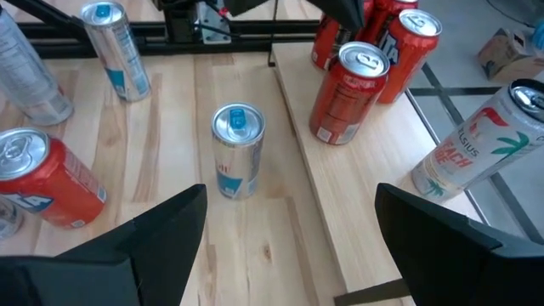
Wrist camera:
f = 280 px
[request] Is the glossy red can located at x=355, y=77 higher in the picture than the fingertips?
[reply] Yes.
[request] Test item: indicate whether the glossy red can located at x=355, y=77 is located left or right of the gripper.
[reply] Right.
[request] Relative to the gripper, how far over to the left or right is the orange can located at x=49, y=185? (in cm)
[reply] 20.9 cm to the left.
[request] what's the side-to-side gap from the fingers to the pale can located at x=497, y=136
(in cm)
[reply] 19.0 cm to the right.
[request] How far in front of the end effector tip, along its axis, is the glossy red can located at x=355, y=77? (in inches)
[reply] ~7.4 in.
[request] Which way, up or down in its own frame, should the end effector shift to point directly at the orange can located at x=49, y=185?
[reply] Down.
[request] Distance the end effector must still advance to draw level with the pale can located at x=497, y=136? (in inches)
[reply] ~5.3 in.
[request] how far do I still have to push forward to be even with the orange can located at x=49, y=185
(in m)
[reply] ~0.122 m.
